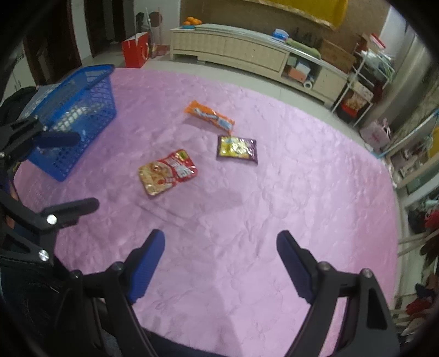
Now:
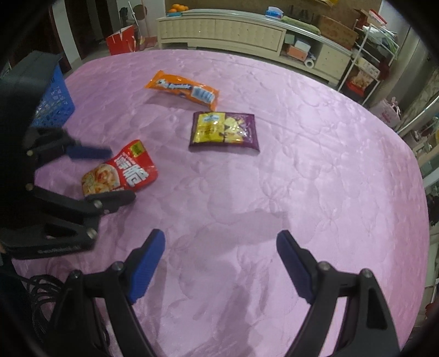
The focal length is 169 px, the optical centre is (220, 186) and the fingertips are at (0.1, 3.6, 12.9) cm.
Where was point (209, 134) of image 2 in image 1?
[229, 151]
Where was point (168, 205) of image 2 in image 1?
[205, 191]
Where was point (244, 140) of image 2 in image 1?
[249, 156]
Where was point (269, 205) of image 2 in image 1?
[262, 194]
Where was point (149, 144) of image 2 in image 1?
[190, 153]
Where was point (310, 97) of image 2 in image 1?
[297, 127]
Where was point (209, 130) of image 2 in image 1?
[229, 148]
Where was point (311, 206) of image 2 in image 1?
[286, 197]
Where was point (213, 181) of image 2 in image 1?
[230, 179]
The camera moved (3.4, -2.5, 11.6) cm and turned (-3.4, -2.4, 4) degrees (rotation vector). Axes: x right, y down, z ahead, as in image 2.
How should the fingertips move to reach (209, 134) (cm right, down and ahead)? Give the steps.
In image 1: (229, 151)
Lens distortion: too large to triangulate
Estimated depth ~ 17.3 cm
Right of the camera = (x - centre x) * depth / focal length = (209 - 220) * 17.3 / 169 = -1.1 cm
Down from the camera = (y - centre y) * depth / focal length = (134 - 186) * 17.3 / 169 = -5.3 cm
Offset = (right, down, depth) - fingertips = (-1.1, -5.3, 17.3) - (0.1, 3.6, 12.9) = (-1.2, -8.9, 4.4) cm
Between the fingers? no
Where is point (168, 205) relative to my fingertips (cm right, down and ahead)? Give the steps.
In image 1: (205, 191)
Lens distortion: small
Without the rotation = (205, 191) rotated by (3.4, 2.4, -4) degrees = (212, 182)
Disparity in x = 212 - 168 = 44 px
Pixels from centre = 212 - 220 = -8 px
Depth = (focal length * move right - pixels from centre * move ahead) / disparity = (169 * 3.4 - (-8) * 11.6) / 44 = (574.6 - (-92.8)) / 44 = 667.4 / 44 = 15.2 cm
Right of the camera ~ -4.9 cm
Down from the camera ~ 1.8 cm
Offset = (right, down, depth) - fingertips = (-4.9, 1.8, 15.2) - (0.1, 3.6, 12.9) = (-5.0, -1.8, 2.3) cm
Between the fingers? no
